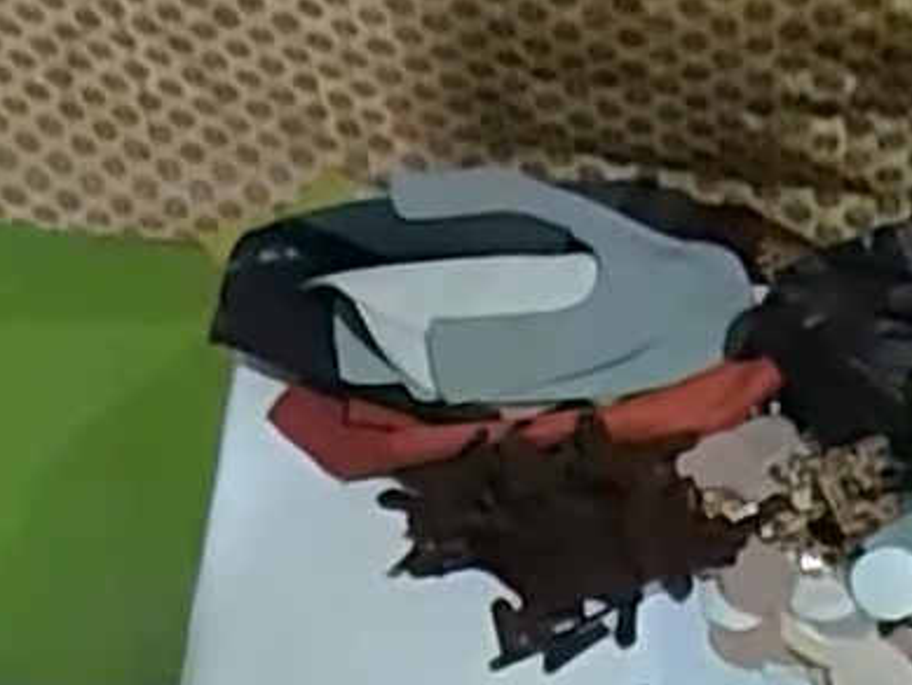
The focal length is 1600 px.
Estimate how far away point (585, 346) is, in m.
0.89
